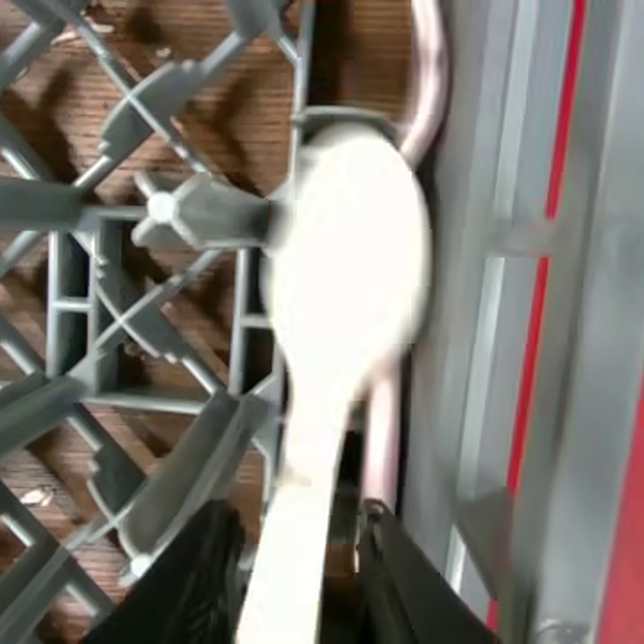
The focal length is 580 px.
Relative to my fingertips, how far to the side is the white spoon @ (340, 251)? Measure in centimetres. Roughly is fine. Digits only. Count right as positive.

+1

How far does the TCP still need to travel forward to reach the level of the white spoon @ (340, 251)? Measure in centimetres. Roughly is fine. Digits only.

6

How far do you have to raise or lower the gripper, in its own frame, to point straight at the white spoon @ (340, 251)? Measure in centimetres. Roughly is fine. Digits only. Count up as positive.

+3

